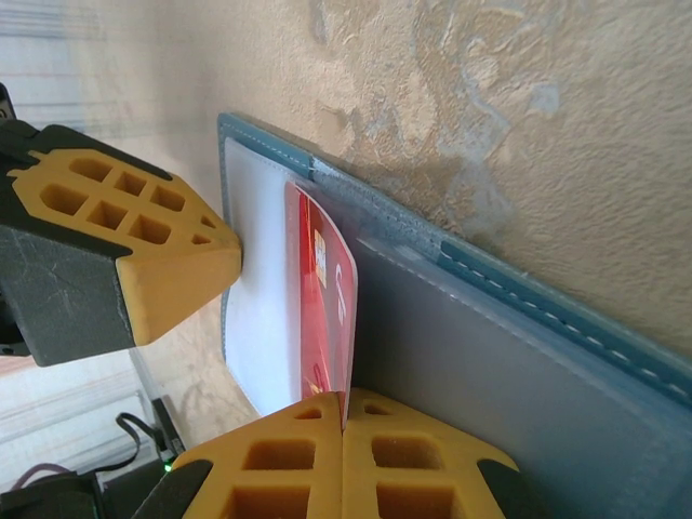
Is distance camera to the surface at 584,260 smaller than 2.7 centimeters?
no
What's the camera's distance to the surface at 184,79 (cm)? A rough figure will do. Just the number.
17
Who's farther from the camera here, the surface at 381,231 or the surface at 222,290?
surface at 222,290
Could you figure out which of the surface at 473,288 and the surface at 332,93 is farther away?
surface at 332,93
Give me the depth of the surface at 288,449. I need it in cm. A rough figure will do. Just the number.
7
